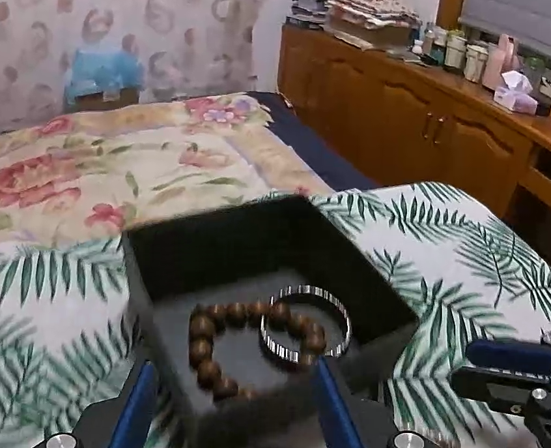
Query: Which of the two, point (25, 15) or the black open box at (165, 267), is further from the camera? Answer in a sentence.
Result: Of point (25, 15) and the black open box at (165, 267), the one with the larger depth is point (25, 15).
Query: From this vantage point, how far off is the flowered bed at (81, 175), in cm? Tell me briefly.
Result: The depth of the flowered bed at (81, 175) is 93.9cm.
Query: Please tell me the depth of point (45, 162) as seen from the camera. Report lengths in cm. Use a full sentence.
Result: The distance from the camera to point (45, 162) comes out to 98.0cm.
Query: How much extra depth does point (424, 7) have over point (469, 188), in cm? Tell me briefly.
Result: The difference in camera distance, point (424, 7) minus point (469, 188), is 40.9cm.
Query: How far away from the viewer does point (518, 208) sit, in cm? Tell me briefly.
Result: Point (518, 208) has a depth from the camera of 120.8cm.
